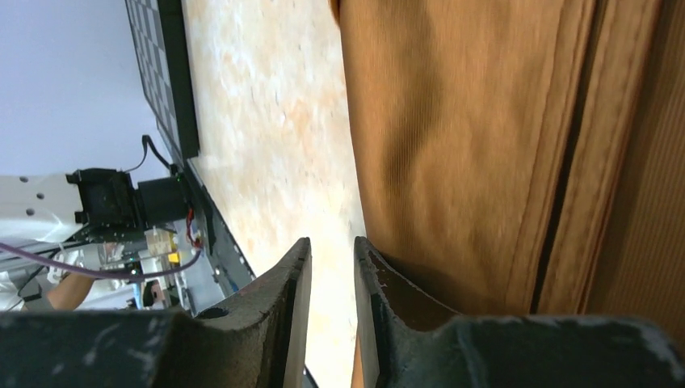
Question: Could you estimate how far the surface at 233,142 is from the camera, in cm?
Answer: 29 cm

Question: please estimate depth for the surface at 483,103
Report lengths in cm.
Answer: 9 cm

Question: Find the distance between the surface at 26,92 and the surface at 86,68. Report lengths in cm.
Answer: 10 cm

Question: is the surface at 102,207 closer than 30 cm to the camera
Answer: no

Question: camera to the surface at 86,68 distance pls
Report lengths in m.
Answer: 0.59 m

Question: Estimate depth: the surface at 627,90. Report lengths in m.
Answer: 0.06 m

